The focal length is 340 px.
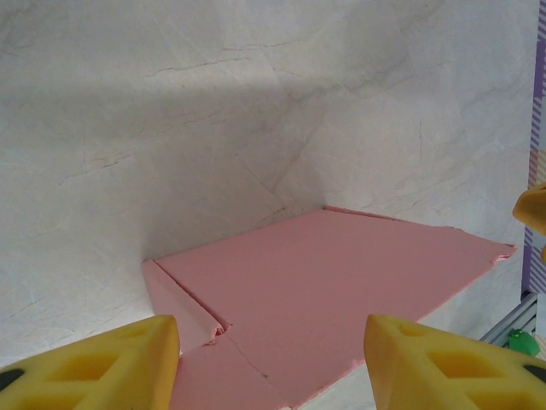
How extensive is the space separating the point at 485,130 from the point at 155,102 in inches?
16.43

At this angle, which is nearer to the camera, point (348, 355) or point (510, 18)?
point (348, 355)

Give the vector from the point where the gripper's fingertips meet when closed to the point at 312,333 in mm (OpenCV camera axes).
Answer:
(15, 9, 24)

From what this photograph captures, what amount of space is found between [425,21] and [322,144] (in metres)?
0.183

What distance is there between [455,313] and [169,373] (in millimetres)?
467

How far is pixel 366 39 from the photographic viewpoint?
28.7cm

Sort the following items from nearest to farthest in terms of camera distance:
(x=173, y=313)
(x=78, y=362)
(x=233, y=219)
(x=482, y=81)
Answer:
1. (x=78, y=362)
2. (x=173, y=313)
3. (x=233, y=219)
4. (x=482, y=81)

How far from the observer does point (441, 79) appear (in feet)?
1.172

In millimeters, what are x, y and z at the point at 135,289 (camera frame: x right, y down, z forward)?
(-81, 51, 204)

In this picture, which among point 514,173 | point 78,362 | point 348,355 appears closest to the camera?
point 78,362

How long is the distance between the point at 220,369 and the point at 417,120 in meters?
0.323

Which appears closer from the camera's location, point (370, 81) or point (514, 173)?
point (370, 81)

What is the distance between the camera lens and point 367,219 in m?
0.238

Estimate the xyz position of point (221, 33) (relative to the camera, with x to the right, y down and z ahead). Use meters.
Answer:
(-0.030, -0.111, 0.214)

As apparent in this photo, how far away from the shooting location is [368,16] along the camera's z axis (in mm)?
285

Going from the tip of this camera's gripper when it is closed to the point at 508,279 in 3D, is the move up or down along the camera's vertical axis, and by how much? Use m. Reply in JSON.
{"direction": "down", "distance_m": 0.084}

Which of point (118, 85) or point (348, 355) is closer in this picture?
point (348, 355)

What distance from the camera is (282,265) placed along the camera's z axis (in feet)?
0.585

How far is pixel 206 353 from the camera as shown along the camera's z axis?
11.1cm

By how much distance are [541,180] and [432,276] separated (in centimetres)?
55.8

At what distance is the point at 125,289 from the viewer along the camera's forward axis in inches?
7.90

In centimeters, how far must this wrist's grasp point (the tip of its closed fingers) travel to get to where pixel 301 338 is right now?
2.7

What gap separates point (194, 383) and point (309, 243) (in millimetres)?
123

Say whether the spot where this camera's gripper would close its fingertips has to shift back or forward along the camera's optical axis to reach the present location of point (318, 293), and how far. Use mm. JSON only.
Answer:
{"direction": "forward", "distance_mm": 52}

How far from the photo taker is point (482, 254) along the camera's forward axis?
6.55 inches

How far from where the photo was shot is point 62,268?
0.180 m

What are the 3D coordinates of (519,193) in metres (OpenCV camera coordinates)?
(0.388, -0.019, 0.512)
